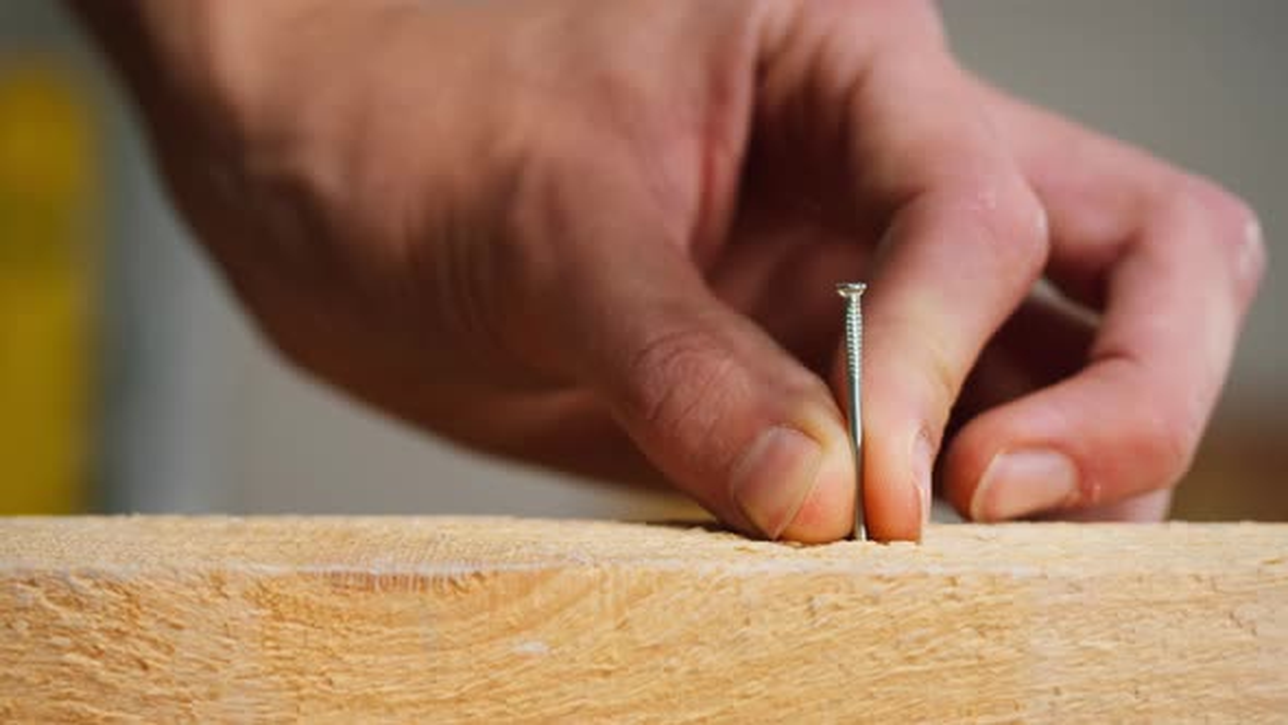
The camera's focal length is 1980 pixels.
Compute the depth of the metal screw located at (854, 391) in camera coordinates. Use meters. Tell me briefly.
Somewhere near 0.294 m.

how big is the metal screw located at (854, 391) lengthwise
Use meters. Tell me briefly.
That's around 0.038 m.

